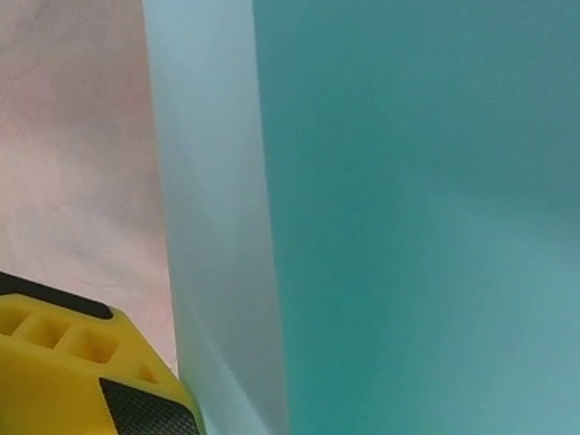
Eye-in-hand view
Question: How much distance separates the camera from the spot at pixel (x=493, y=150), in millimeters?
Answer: I'd say 122 mm.

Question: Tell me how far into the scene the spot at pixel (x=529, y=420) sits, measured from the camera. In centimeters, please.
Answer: Somewhere near 13.0 cm.

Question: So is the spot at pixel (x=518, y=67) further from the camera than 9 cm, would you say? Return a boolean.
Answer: true

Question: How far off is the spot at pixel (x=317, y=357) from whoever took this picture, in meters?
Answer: Approximately 0.168 m.

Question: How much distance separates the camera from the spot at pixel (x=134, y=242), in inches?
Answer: Depth: 8.6 in.

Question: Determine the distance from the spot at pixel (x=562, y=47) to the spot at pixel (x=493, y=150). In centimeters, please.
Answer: Somewhere around 2.1 cm.

